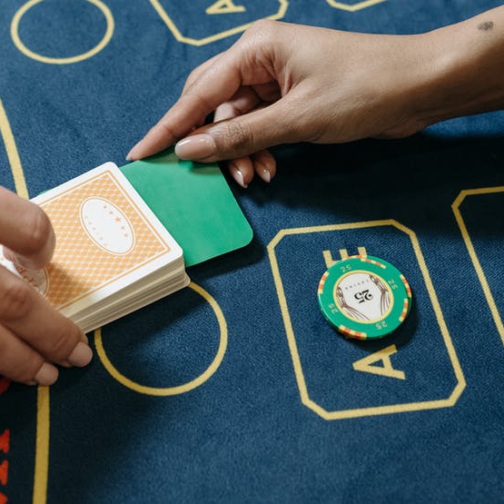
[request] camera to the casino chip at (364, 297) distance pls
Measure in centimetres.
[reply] 37.3 cm.
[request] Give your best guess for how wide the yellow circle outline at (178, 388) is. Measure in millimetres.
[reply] 48 mm.
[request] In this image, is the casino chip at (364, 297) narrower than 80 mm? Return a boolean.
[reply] True
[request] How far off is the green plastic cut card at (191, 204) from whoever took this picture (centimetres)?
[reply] 40.4 cm.
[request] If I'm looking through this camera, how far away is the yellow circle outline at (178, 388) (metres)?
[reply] 0.357 m.
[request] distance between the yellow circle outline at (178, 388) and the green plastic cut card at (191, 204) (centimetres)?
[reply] 8.7 cm.
